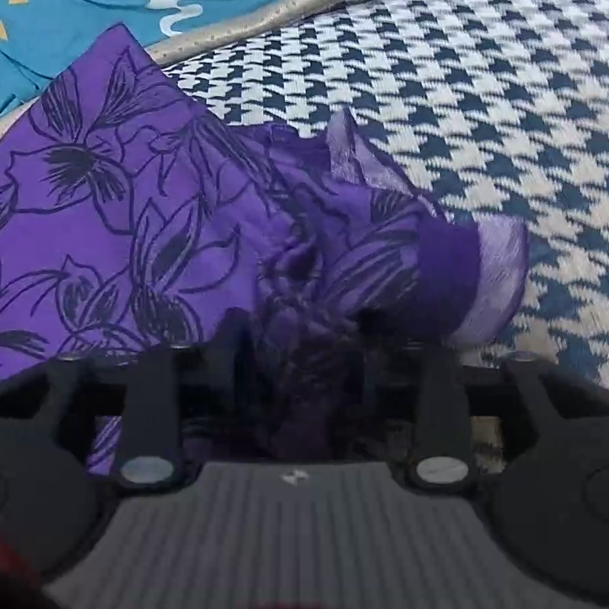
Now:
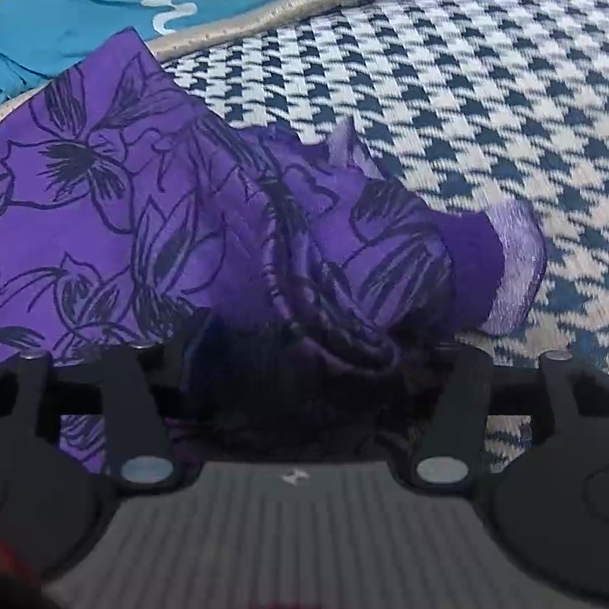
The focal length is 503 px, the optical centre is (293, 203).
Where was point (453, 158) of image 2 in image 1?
[447, 156]
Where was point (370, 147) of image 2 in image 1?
[366, 142]
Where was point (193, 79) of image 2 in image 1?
[196, 80]
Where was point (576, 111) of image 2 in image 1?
[579, 104]
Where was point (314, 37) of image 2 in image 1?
[316, 35]
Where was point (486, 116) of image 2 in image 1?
[484, 111]
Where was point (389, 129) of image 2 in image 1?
[384, 126]
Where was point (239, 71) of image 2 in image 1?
[240, 71]
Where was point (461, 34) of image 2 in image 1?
[463, 26]
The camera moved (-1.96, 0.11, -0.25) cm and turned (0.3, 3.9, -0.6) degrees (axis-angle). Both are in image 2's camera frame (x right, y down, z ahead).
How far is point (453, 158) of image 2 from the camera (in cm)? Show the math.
Same point in image 1: (447, 156)
Lens distortion: small
Corrected for the turn = (447, 156) rotated by (-0.3, -3.9, 0.6) degrees = (411, 161)
Shift in x = 411 - 453 = -42 px
Pixels from centre = 411 - 293 = 118 px
Depth = (focal length · move right - pixels from centre · move ahead) / shift = (503 · (-1.96) - 118 · (-0.25)) / (-42) = (-985.88 - (-29.5)) / (-42) = -956.38 / (-42) = 22.8 cm
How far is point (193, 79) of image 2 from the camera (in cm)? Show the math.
Same point in image 1: (196, 80)
Lens distortion: small
Corrected for the turn = (196, 80) rotated by (-0.3, -3.9, 0.6) degrees = (161, 80)
Shift in x = 161 - 193 = -32 px
Pixels from centre = 161 - 293 = -132 px
Depth = (focal length · move right - pixels from centre · move ahead) / shift = (503 · (-1.96) - (-132) · (-0.25)) / (-32) = (-985.88 - 33) / (-32) = -1018.88 / (-32) = 31.8 cm
